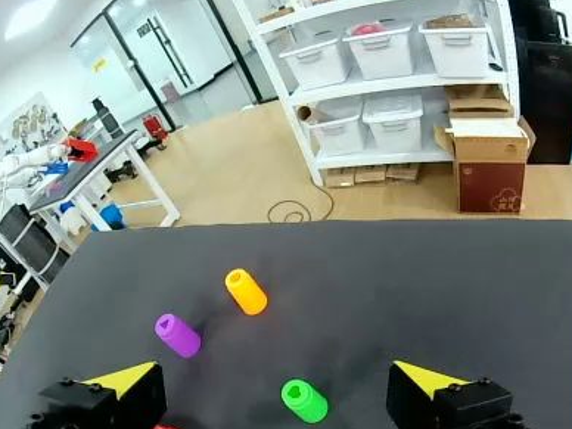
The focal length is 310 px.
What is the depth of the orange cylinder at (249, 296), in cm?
37.2
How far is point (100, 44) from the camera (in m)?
3.024
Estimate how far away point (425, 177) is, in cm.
150.3
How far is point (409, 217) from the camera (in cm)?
137.0
